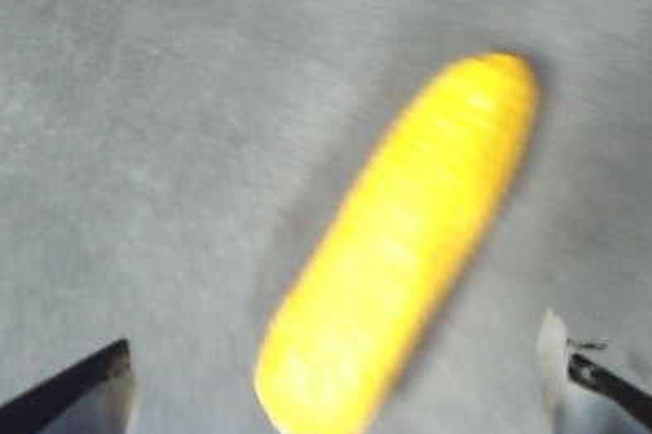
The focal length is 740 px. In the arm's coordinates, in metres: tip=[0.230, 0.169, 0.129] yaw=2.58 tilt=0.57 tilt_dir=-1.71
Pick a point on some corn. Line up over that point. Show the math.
Corn: pixel (401, 250)
Where the gripper would land: (430, 343)
Error right in the picture ~ -0.005 m
Error up in the picture ~ 0.028 m
Picture right, in the arm's axes = (cos(yaw), sin(yaw)) = (cos(2.58), sin(2.58)) = (-0.846, 0.533)
Picture up, in the arm's axes = (-sin(yaw), cos(yaw)) = (-0.533, -0.846)
Move = error right * picture right + error up * picture up = -0.005 * (-0.846, 0.533) + 0.028 * (-0.533, -0.846) = (-0.011, -0.026) m
New position = tip + move = (0.230, 0.169) + (-0.011, -0.026) = (0.219, 0.143) m
Length of the move = sqrt((-0.011)**2 + (-0.026)**2) = 0.028 m
Lined up already (within 0.02 m)? 0.028 >= 0.02, so no
